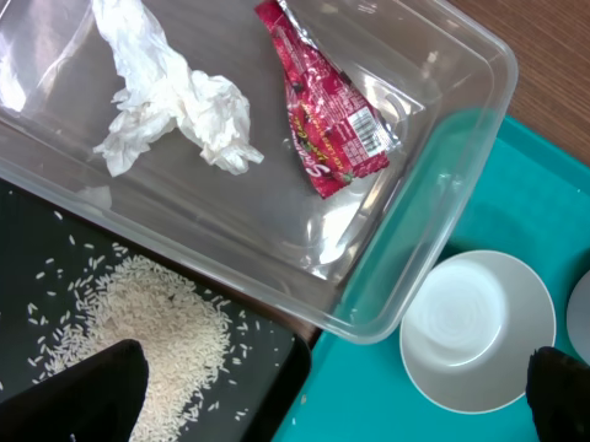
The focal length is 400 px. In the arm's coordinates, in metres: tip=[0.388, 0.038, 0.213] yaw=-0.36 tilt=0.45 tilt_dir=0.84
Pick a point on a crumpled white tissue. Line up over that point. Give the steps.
Crumpled white tissue: at (172, 104)
Spot straight below the gripper: (288, 254)
Offset right in the image ≈ -0.073 m
Offset up in the image ≈ 0.098 m
Image right, in the arm's axes = (cos(yaw), sin(yaw)) = (cos(-0.36), sin(-0.36)) = (0.936, -0.352)
Image up, in the arm's axes = (-sin(yaw), cos(yaw)) = (0.352, 0.936)
Move = offset right * image right + offset up * image up = -0.073 * (0.936, -0.352) + 0.098 * (0.352, 0.936) = (-0.034, 0.117) m
Goal = tip + move = (0.388, 0.038) + (-0.034, 0.117) = (0.354, 0.155) m
Distance to move = sqrt((-0.034)^2 + 0.117^2) = 0.122 m
Already lined up (within 0.02 m)? 0.122 >= 0.02, so no
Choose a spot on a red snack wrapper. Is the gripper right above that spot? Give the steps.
Red snack wrapper: at (322, 117)
Spot straight below the gripper: (288, 254)
Offset right in the image ≈ 0.021 m
Offset up in the image ≈ 0.100 m
Image right, in the arm's axes = (cos(yaw), sin(yaw)) = (cos(-0.36), sin(-0.36)) = (0.936, -0.352)
Image up, in the arm's axes = (-sin(yaw), cos(yaw)) = (0.352, 0.936)
Move = offset right * image right + offset up * image up = 0.021 * (0.936, -0.352) + 0.100 * (0.352, 0.936) = (0.055, 0.086) m
Goal = tip + move = (0.388, 0.038) + (0.055, 0.086) = (0.443, 0.124) m
Distance to move = sqrt(0.055^2 + 0.086^2) = 0.102 m
Lined up (within 0.02 m)? 0.102 >= 0.02, so no
